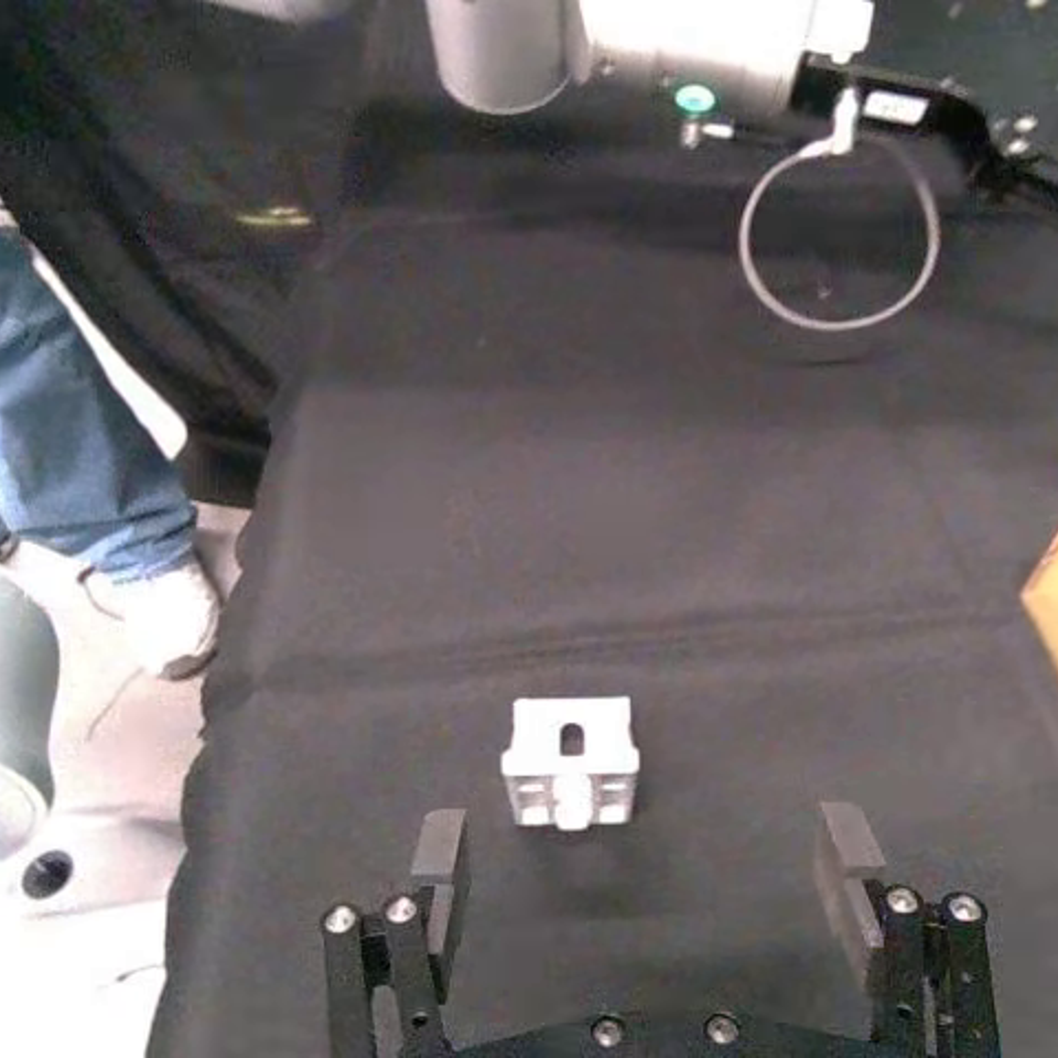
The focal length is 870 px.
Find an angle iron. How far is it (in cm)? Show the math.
Position in the image: (574, 763)
Opposite edges: (501, 764), (638, 764)
Size in pixels = 638 - 501 = 137 px
True size ≈ 3.5 cm
Depth = focal length · true size / size in pixels = 870 · 3.5 / 137 = 22.2 cm
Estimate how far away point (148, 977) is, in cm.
53.8
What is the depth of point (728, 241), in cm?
43.4
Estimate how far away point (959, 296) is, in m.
0.410
